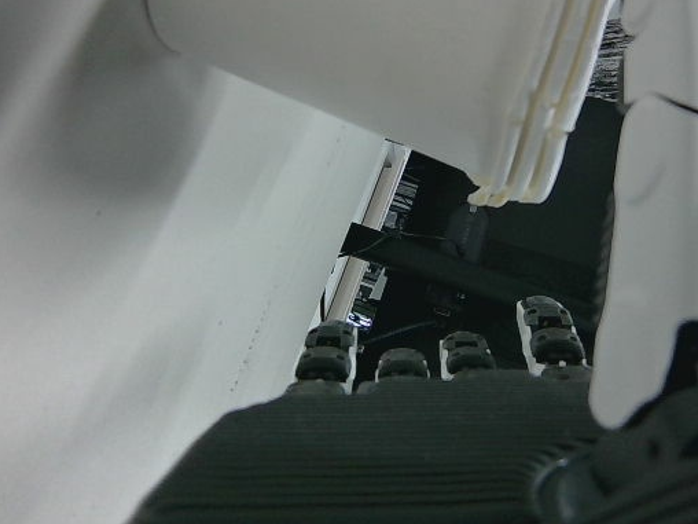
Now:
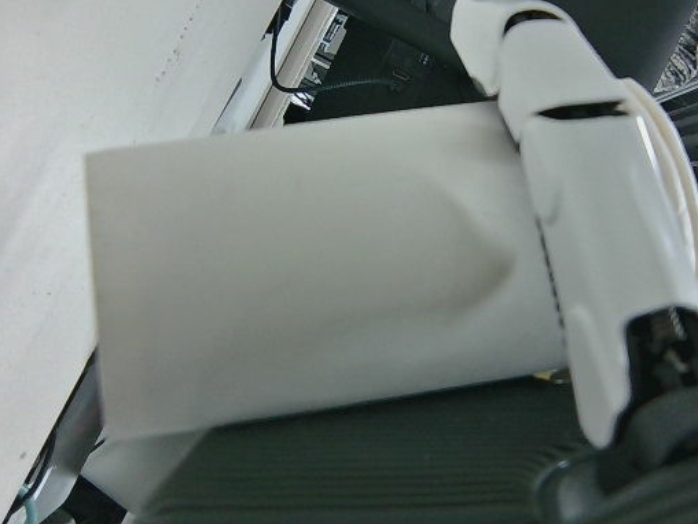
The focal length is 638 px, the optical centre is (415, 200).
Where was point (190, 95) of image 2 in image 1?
[258, 389]
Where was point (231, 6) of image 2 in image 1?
[288, 304]
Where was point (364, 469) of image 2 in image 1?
on the gripper
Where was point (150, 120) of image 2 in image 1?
hidden
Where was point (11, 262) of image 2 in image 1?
out of view
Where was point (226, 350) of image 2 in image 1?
out of view
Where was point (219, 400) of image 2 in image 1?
out of view
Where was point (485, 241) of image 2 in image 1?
out of view
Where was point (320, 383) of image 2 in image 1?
out of view
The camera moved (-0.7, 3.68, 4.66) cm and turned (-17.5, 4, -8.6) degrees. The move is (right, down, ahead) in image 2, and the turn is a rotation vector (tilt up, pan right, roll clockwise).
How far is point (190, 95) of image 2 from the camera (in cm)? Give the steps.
Same point in image 1: (258, 389)
Lens distortion: small
With the camera's turn undone = (258, 389) rotated by (17.5, -4, 8.6) degrees = (205, 163)
Parallax in y = 163 − 95 = 68 px
Pixels from centre = 163 − 200 = -37 px
Depth = (focal length × move down − pixels from centre × move ahead) / parallax = (638 × 3.68 − (-37) × 4.66) / 68 = (2347.84 − (-172.42)) / 68 = 2520.26 / 68 = 37.1 cm
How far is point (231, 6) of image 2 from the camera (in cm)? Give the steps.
Same point in image 1: (288, 304)
Lens distortion: small
With the camera's turn undone = (288, 304) rotated by (17.5, -4, 8.6) degrees = (241, 84)
Parallax in y = 84 − 6 = 78 px
Pixels from centre = 84 − 200 = -116 px
Depth = (focal length × move down − pixels from centre × move ahead) / parallax = (638 × 3.68 − (-116) × 4.66) / 78 = (2347.84 − (-540.56)) / 78 = 2888.4 / 78 = 37.0 cm
